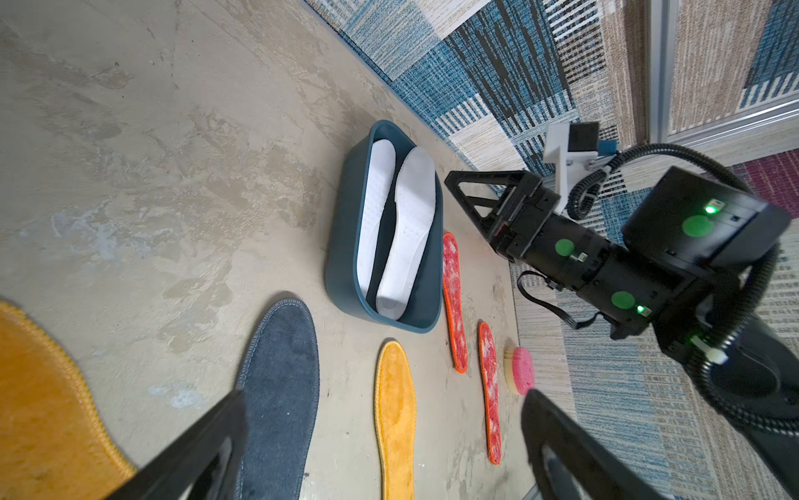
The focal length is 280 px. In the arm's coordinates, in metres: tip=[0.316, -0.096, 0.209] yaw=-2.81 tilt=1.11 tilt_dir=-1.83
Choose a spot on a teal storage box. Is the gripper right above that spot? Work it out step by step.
Teal storage box: pixel (346, 225)
Going straight down, the gripper lands at: (199, 378)
Offset right in the picture ~ 0.102 m
Offset up in the picture ~ 0.142 m
Picture right, in the arm's axes = (cos(yaw), sin(yaw)) = (cos(-2.81), sin(-2.81)) = (-0.946, -0.326)
Picture up, in the arm's axes = (-sin(yaw), cos(yaw)) = (0.326, -0.946)
Move = offset right * picture right + offset up * picture up = 0.102 * (-0.946, -0.326) + 0.142 * (0.326, -0.946) = (-0.050, -0.168) m
New position = tip + move = (0.316, -0.096) + (-0.050, -0.168) = (0.266, -0.264) m
Length of the move = sqrt((-0.050)**2 + (-0.168)**2) = 0.175 m
Lined up (within 0.02 m)? 0.175 >= 0.02, so no
